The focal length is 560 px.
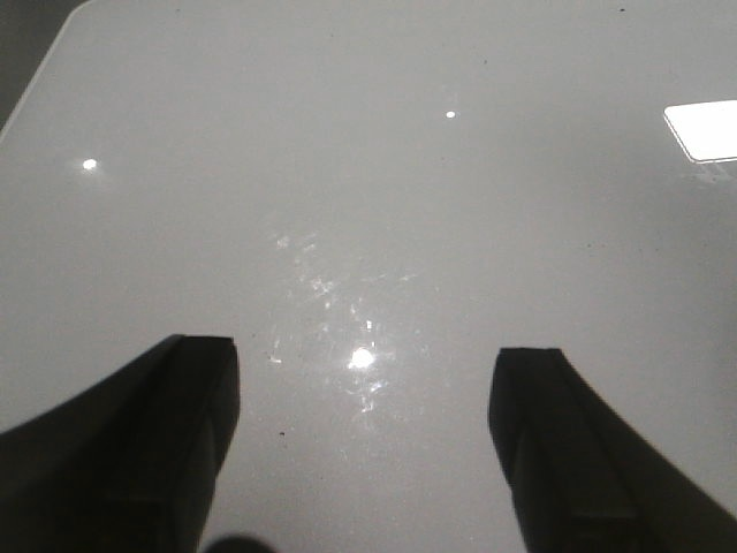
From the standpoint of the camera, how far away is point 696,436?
301 mm

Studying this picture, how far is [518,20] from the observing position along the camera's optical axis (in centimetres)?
59.5

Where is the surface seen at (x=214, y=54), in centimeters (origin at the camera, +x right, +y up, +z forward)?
(-16.7, 21.1, 61.2)

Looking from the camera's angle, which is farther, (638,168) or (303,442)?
(638,168)

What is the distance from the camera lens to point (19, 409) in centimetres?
35.2

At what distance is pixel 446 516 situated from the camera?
0.286 metres

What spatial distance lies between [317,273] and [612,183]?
0.231 metres

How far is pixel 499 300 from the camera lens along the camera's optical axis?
368 mm

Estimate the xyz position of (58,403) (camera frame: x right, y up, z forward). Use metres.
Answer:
(-0.192, -0.094, 0.352)

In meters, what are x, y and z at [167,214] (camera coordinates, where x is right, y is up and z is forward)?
(-0.162, 0.029, 0.454)

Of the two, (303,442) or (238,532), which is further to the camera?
(303,442)

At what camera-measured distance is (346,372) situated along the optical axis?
1.130ft

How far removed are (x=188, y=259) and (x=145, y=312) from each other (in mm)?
50

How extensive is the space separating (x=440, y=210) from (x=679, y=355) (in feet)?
0.602

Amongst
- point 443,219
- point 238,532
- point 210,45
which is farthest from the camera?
point 210,45

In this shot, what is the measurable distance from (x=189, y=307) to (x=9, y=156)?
0.920 feet

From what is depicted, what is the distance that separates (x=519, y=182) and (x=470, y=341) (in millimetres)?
150

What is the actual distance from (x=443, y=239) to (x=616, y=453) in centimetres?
32.8

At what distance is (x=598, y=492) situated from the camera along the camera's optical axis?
7.5 centimetres

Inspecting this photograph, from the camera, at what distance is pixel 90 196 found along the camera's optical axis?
478 mm

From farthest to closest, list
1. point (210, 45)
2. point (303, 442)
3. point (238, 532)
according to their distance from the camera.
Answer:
point (210, 45) → point (303, 442) → point (238, 532)

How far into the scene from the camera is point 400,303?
37.4 centimetres

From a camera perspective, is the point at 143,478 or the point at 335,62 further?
the point at 335,62
